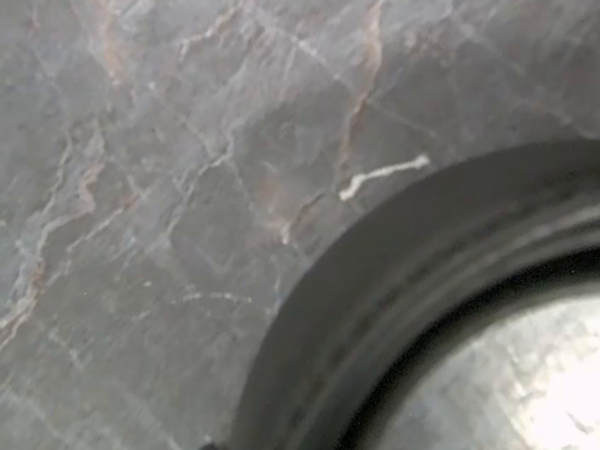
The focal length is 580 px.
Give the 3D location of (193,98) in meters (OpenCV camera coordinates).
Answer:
(-0.019, -0.021, 0.097)

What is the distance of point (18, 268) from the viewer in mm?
105

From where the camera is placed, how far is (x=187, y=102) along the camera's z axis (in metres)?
0.097

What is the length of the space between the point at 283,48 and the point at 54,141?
4.4 centimetres

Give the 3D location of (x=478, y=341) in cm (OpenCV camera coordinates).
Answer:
(2.9, 1.7, 9.9)

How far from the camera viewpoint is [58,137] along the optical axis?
3.95 inches

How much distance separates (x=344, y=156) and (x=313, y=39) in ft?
0.063

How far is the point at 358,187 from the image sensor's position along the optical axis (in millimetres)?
97

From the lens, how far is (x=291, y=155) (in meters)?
0.097

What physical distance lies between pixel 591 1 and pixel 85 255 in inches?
3.69

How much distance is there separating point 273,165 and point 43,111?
0.043 meters

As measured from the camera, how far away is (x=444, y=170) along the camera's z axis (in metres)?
0.095

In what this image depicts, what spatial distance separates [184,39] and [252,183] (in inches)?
1.03

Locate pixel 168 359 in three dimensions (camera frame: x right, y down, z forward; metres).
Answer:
(-0.024, 0.022, 0.105)

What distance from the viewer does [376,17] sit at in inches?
3.64

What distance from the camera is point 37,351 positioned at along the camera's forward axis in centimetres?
10.7

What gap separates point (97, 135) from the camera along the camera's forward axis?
3.92 inches
